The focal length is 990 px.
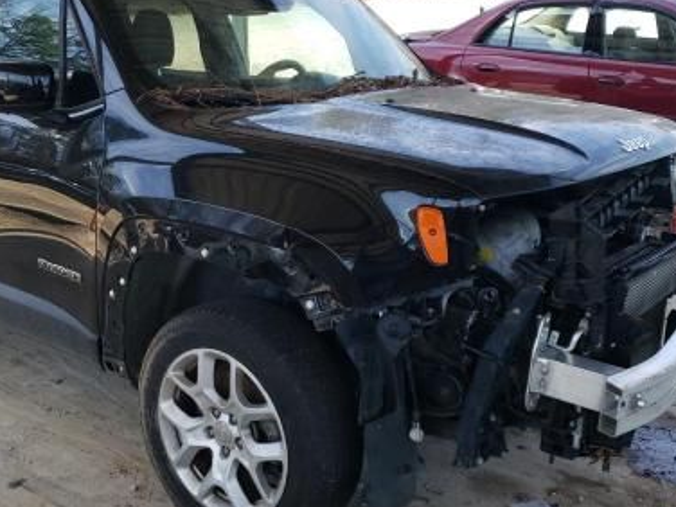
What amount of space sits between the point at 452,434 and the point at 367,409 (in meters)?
0.32

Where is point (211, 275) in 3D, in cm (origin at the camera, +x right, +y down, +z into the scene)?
(-43, 8, 330)

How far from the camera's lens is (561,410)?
2.95 m

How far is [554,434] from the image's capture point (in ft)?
9.77

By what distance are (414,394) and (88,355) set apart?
50.5 inches

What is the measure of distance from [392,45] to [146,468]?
83.8 inches

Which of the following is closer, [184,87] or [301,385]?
[301,385]

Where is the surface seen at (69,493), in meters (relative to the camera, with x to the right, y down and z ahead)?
(-0.98, 0.88, 3.53)

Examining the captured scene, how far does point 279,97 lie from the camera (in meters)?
3.54

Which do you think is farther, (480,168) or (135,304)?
(135,304)

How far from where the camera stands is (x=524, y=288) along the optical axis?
291 cm

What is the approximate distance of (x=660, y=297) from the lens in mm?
3407

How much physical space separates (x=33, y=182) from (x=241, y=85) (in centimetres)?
85

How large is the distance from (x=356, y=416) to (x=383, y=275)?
0.48 metres

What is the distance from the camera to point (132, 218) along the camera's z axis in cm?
320

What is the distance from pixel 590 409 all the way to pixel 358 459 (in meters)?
0.68

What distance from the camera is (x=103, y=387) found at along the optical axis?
443cm

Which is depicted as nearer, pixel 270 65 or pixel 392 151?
pixel 392 151

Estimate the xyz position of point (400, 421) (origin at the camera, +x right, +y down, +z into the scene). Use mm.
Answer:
(176, 481, 2851)

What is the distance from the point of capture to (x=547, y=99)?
3849mm

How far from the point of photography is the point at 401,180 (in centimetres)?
276
